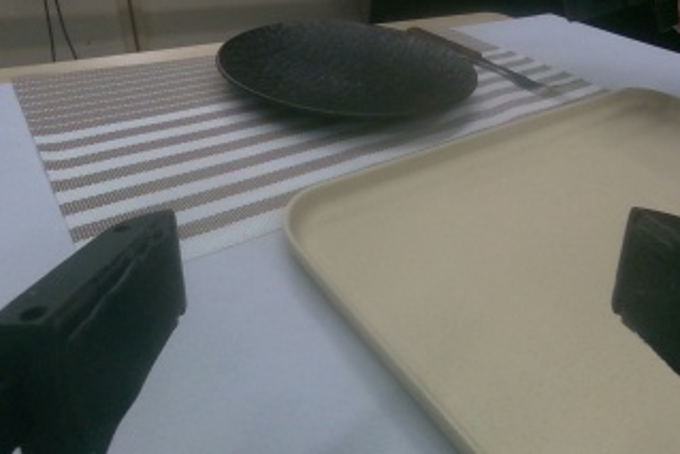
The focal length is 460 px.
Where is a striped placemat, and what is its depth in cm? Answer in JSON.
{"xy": [156, 139], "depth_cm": 29.5}
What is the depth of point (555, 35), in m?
0.578
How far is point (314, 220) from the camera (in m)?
0.238
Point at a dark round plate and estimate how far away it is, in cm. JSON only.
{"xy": [350, 69], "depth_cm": 40.3}
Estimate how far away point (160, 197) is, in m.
0.247
